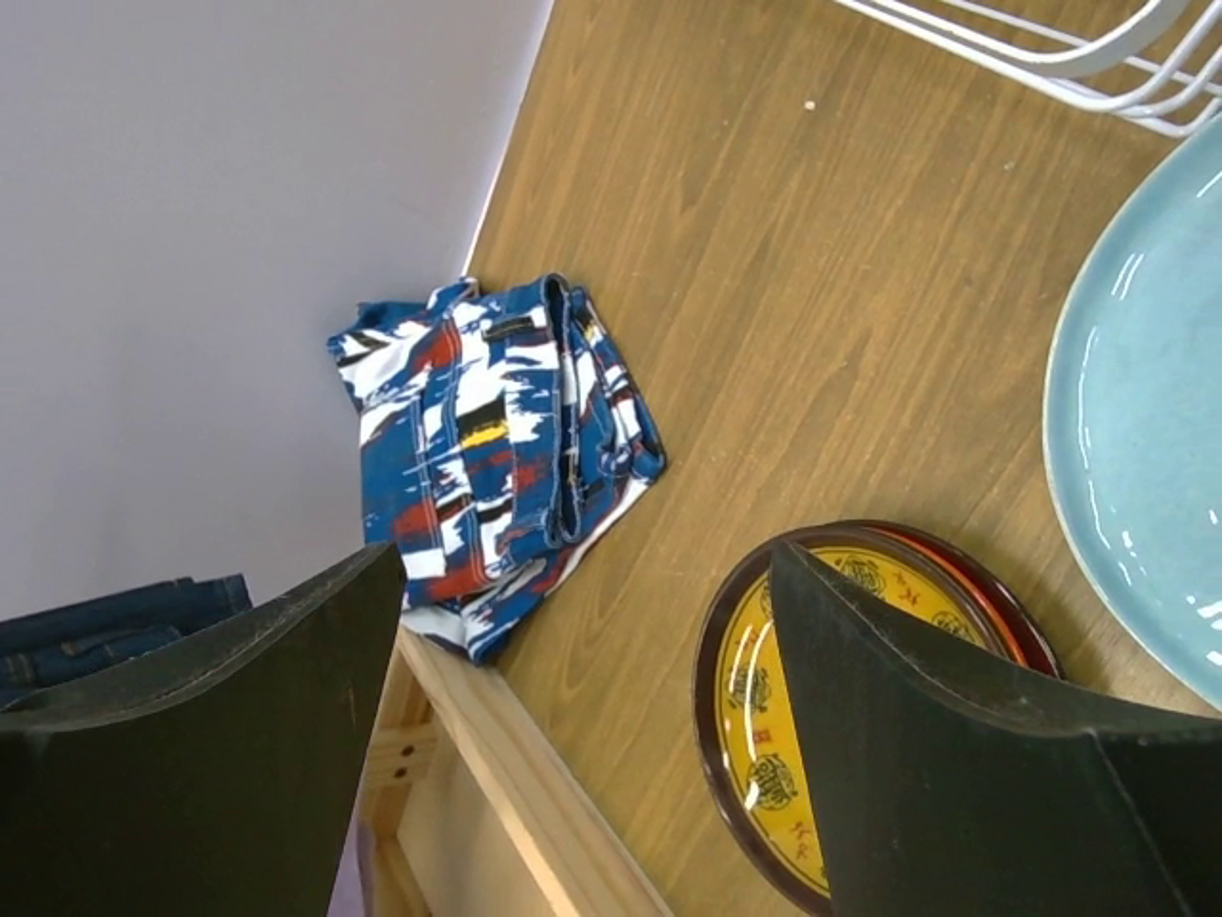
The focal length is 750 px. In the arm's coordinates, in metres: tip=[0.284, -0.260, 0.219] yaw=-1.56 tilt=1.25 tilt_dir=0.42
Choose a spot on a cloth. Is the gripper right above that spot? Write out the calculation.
Cloth: at (510, 444)
Going straight down, the gripper lands at: (987, 579)
Offset right in the picture: about -0.297 m
Offset up in the picture: about 0.096 m
Picture right, in the arm's axes = (cos(yaw), sin(yaw)) = (cos(-1.56), sin(-1.56)) = (0.011, -1.000)
Picture up, in the arm's axes = (-sin(yaw), cos(yaw)) = (1.000, 0.011)
Move = offset right * picture right + offset up * picture up = -0.297 * (0.011, -1.000) + 0.096 * (1.000, 0.011) = (0.093, 0.298) m
New position = tip + move = (0.284, -0.260) + (0.093, 0.298) = (0.377, 0.038) m
Length of the move = sqrt(0.093^2 + 0.298^2) = 0.312 m
Lined up (within 0.02 m)? 0.312 >= 0.02, so no
